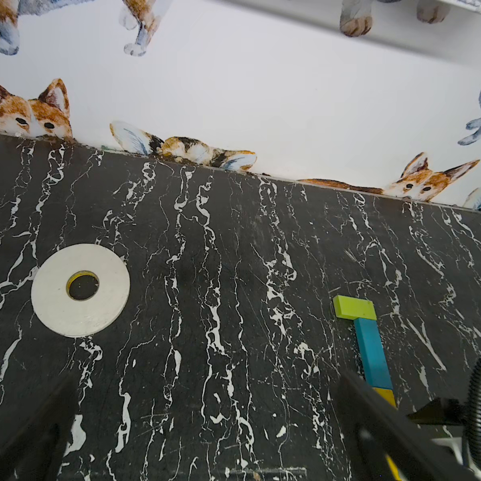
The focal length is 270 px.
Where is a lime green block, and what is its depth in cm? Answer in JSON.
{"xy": [353, 308], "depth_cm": 41.5}
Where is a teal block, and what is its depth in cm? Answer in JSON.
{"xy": [369, 338], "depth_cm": 39.0}
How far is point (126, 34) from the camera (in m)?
0.389
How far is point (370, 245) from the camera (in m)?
0.510
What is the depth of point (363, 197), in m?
0.582
